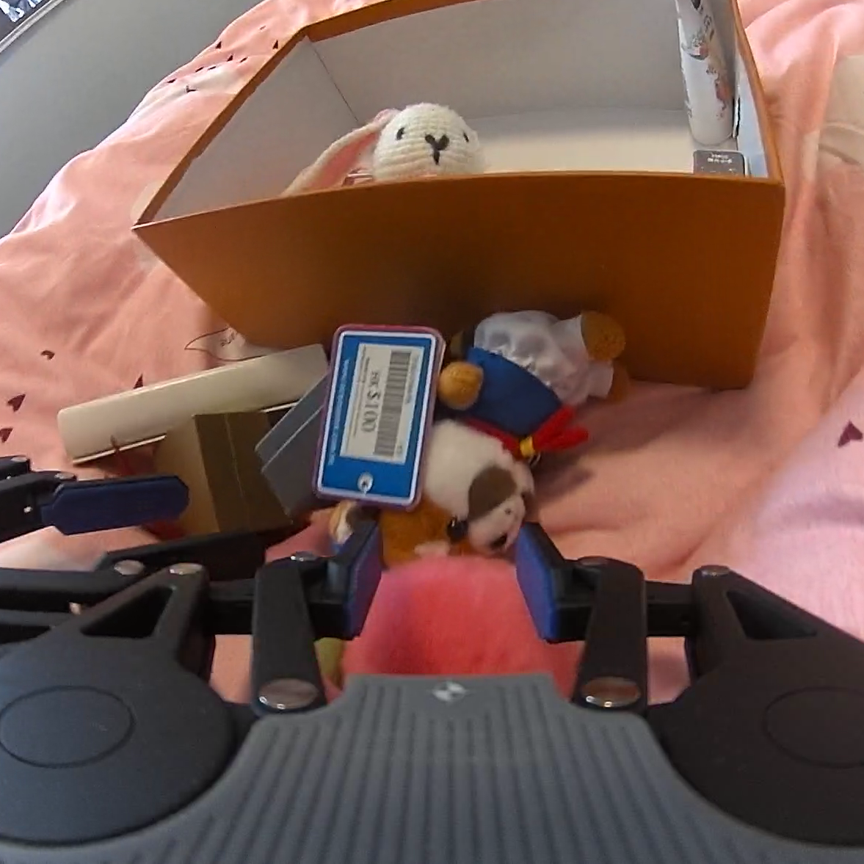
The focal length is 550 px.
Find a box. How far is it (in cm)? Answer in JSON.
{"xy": [589, 209], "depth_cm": 15.7}
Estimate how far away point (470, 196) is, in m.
0.168
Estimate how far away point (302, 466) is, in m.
0.208
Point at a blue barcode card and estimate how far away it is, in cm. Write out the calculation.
Location: (385, 371)
Edge pixels: (366, 501), (391, 327)
Span in pixels = sqrt((391 - 366)^2 + (501 - 327)^2) = 176 px
Actual span ≈ 6.0 cm
Distance from the camera = focal length * actual span / span in pixels = 550 * 6.0 / 176 = 18.8 cm
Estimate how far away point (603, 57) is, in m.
0.296
